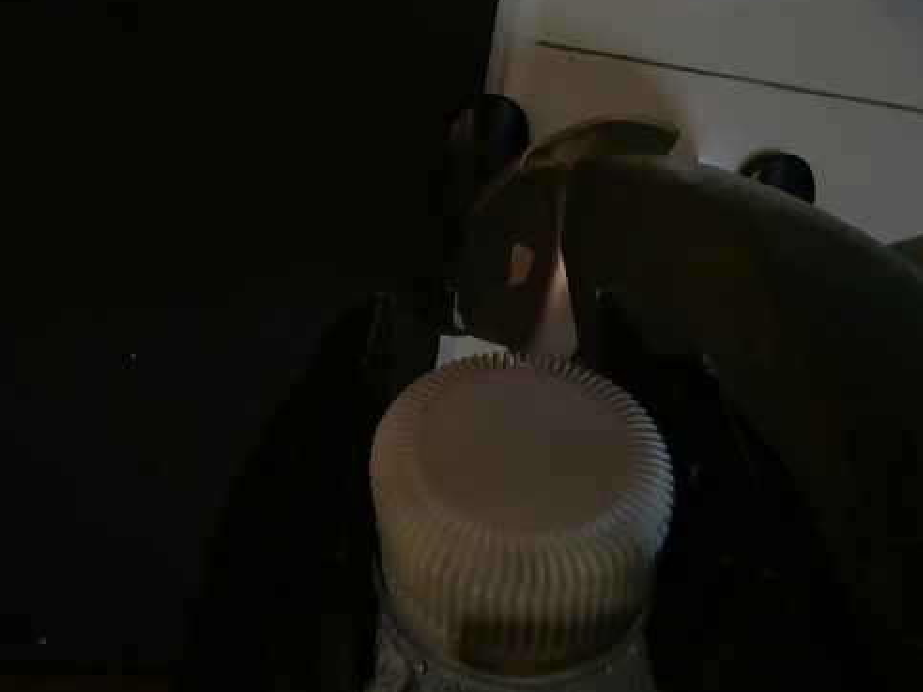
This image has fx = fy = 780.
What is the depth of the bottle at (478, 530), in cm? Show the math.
Actual size ≈ 2.6 cm
Edge pixels: (377, 528), (666, 534)
Size in pixels = √((666 - 377)² + (534 - 528)²) = 289 px
Distance = focal length · actual size / size in pixels = 780 · 2.6 / 289 = 7.0 cm
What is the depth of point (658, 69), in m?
0.61
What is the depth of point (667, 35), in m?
0.60
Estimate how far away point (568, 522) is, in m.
0.07
